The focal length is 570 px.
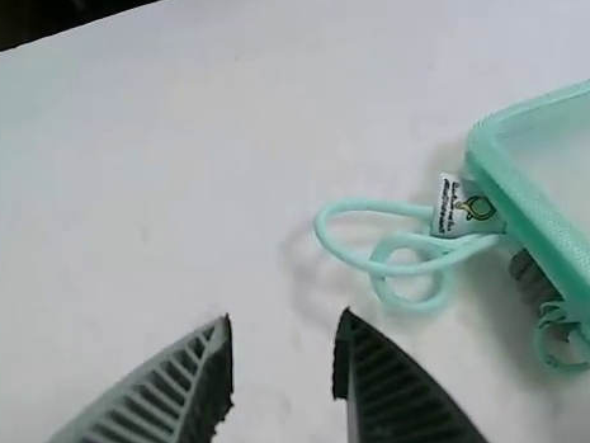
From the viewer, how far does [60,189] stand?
0.987ft

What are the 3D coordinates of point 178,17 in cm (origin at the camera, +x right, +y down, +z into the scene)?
(-7.2, -12.6, 35.3)

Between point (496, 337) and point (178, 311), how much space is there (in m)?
0.128

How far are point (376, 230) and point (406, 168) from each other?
0.034 metres

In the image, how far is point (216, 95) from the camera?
310 mm

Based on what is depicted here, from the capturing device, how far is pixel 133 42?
35.0 cm

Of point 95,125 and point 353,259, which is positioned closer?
point 353,259

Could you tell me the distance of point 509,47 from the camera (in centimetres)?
28.1

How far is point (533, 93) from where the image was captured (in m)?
0.264

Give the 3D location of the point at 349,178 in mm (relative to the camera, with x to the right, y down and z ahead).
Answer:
(25, -20, 262)

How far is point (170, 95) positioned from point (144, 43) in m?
0.053

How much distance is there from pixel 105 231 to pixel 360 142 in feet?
0.430

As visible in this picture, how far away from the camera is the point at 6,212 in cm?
30.1

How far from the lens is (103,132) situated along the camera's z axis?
0.315m

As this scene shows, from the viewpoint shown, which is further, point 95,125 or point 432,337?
point 95,125

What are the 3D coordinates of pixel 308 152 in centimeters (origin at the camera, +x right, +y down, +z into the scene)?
(0.7, -3.3, 27.5)

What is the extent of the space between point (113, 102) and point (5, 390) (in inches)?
6.53

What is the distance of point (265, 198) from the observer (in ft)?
0.873

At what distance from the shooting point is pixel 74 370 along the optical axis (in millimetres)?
241

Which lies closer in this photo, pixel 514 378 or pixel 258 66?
pixel 514 378

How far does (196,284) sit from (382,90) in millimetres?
131
